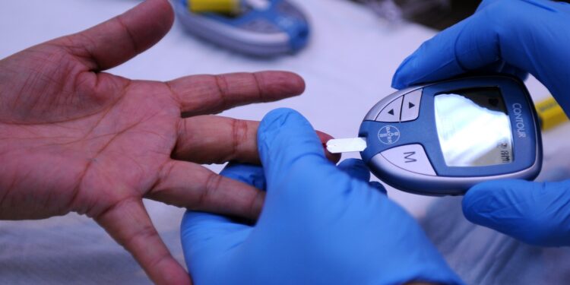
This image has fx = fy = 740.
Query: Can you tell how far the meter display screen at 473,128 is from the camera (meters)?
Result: 0.323 m
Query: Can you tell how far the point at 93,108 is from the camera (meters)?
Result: 0.347 m
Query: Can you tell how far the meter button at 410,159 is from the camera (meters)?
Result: 0.314 m
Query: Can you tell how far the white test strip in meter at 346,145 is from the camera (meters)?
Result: 0.324 m
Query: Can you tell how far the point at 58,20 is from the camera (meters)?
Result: 0.453 m
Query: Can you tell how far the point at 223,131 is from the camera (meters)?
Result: 0.336 m
